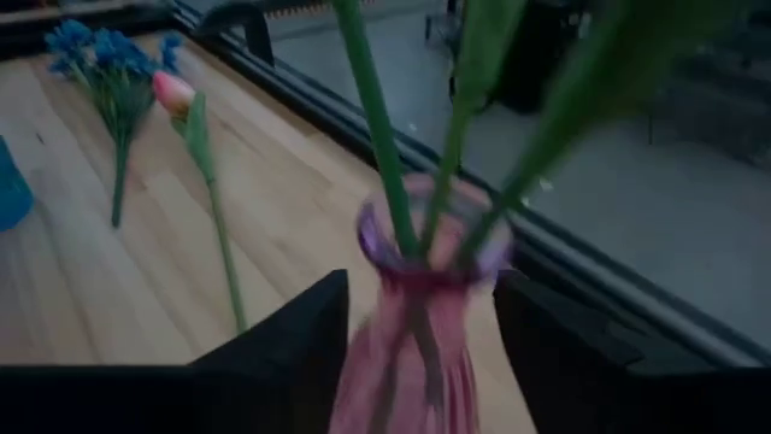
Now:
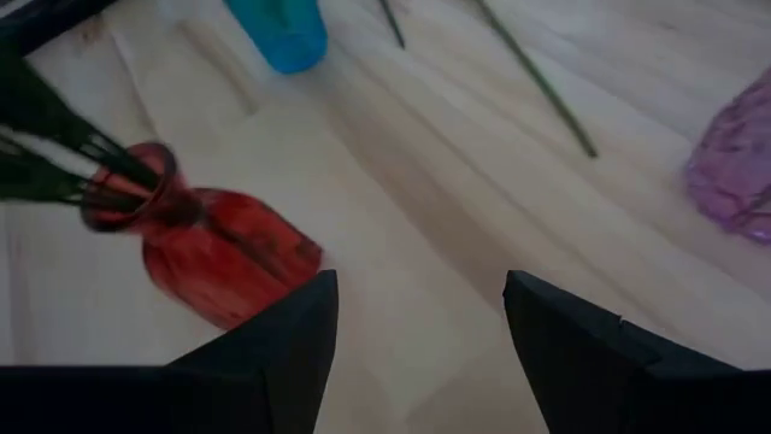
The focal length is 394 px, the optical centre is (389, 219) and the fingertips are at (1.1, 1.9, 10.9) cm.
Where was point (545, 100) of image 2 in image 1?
[233, 325]
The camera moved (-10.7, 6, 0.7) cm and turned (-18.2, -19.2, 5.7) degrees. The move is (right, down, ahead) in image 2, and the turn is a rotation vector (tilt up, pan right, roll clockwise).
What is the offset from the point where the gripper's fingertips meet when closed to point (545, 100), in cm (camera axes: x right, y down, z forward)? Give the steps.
Same point in image 1: (233, 325)
Lens distortion: small
With the camera's turn undone = (233, 325) rotated by (18.2, 19.2, -5.7) degrees = (380, 201)
Parallax in x = 380 − 545 = -165 px
Pixels from centre = 380 − 389 = -9 px
Depth = (focal length × move right − pixels from centre × move ahead) ÷ parallax = (394 × (-10.7) − (-9) × 0.7) ÷ (-165) = (-4215.8 − (-6.3)) ÷ (-165) = -4209.5 ÷ (-165) = 25.5 cm
Right of the camera = (x − centre x) × depth ÷ focal length = (545 − 389) × 25.5 ÷ 394 = 10.1 cm
Down from the camera = (y − centre y) × depth ÷ focal length = (100 − 219) × 25.5 ÷ 394 = -7.7 cm
From the fingertips = (right, down, depth) − fingertips = (10.1, -7.7, 25.5) − (1.1, 1.9, 10.9) = (9.0, -9.6, 14.6) cm
Between the fingers? no
